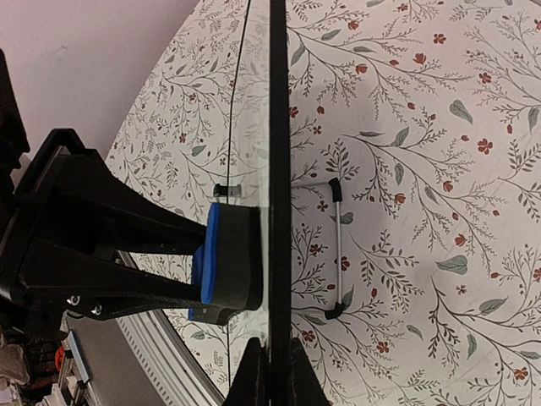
| camera-to-spot at (372, 126) distance | 30.4 cm |
| further back: the spot at (206, 249) or the spot at (443, 123) | the spot at (443, 123) |
| foreground pick, the spot at (401, 318) vs the spot at (309, 139) | the spot at (401, 318) |
| distant one of the spot at (472, 205), the spot at (396, 96) | the spot at (396, 96) |
| Distance (the spot at (372, 126), the spot at (443, 123)) | 8.1 cm |
